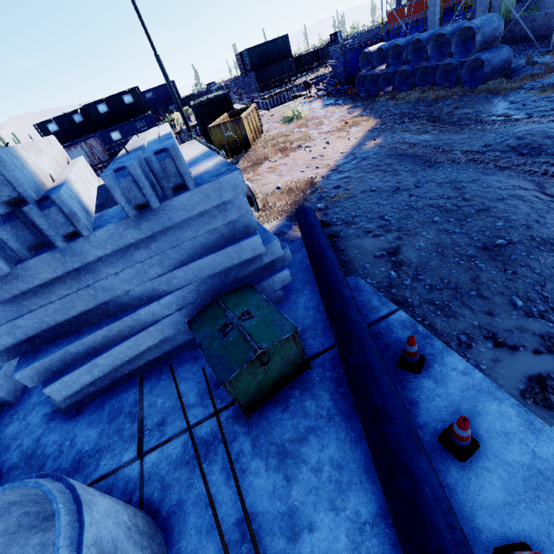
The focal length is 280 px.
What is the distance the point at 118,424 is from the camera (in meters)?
3.98

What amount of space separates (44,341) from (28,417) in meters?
1.84

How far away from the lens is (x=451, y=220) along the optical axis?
5277 millimetres

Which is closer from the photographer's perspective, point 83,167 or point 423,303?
point 423,303

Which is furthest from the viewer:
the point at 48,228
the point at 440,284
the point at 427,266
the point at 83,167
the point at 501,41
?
the point at 501,41

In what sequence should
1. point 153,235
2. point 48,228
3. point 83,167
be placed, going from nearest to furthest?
point 48,228 < point 153,235 < point 83,167

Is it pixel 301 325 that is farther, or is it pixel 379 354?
pixel 301 325

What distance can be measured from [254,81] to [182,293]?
3867cm

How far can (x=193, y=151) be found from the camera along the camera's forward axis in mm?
5453

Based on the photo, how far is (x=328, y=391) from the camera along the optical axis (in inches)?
136

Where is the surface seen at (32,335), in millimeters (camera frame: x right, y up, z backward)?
(-3181, -760, -3604)

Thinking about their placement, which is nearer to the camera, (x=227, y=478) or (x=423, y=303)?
(x=227, y=478)

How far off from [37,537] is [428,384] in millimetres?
4320

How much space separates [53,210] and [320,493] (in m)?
4.01

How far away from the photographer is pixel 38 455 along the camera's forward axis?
13.0ft

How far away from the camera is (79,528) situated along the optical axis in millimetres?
2012

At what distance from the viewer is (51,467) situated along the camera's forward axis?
3.75m

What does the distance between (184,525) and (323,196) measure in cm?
706

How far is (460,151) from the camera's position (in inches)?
289

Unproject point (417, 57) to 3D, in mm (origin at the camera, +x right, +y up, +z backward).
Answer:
(6978, 10886, -13742)

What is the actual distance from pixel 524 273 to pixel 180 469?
5.22 metres

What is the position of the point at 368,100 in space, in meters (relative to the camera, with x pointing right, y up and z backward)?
(5.33, 10.28, -16.17)

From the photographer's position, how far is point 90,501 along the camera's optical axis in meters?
2.24
